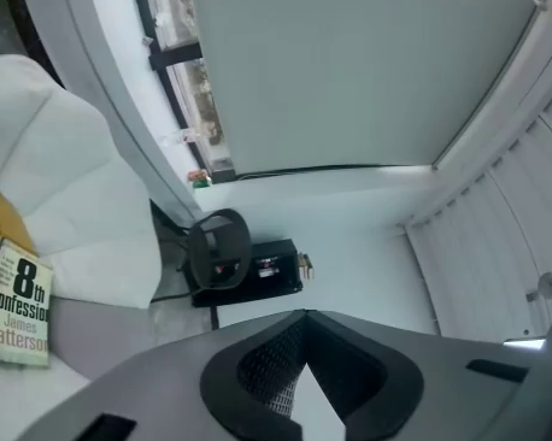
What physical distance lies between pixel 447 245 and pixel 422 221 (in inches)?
19.36

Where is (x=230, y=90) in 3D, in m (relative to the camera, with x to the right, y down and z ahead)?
(-0.258, -0.679, 0.847)

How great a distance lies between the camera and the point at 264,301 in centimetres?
206.7

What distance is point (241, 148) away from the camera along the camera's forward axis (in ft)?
4.014

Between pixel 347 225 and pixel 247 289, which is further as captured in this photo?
pixel 347 225

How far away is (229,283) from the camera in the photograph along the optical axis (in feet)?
4.225

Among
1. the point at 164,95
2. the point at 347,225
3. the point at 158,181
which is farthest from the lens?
the point at 347,225

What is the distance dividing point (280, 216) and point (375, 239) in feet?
5.134

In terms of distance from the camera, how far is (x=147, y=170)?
0.919 metres

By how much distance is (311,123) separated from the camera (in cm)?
108.1

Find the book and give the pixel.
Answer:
(17, 304)

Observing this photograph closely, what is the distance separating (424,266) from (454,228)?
26.96 inches

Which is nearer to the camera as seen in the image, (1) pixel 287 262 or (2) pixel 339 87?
(2) pixel 339 87

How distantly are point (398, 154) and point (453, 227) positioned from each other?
4.204 feet

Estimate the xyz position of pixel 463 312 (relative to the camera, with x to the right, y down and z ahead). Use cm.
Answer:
(228.0, 119.3, 140.5)

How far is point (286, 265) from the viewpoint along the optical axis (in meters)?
1.765

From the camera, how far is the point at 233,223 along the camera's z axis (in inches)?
55.48

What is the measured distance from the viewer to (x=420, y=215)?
6.380ft
